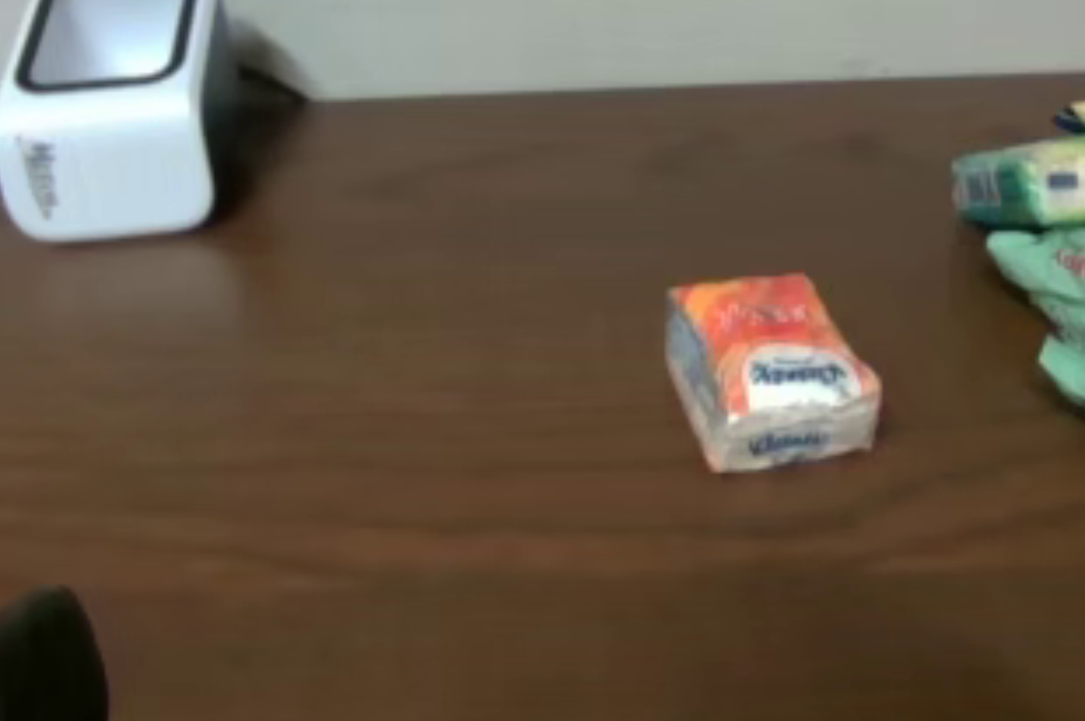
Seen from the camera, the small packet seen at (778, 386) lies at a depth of 14 in.
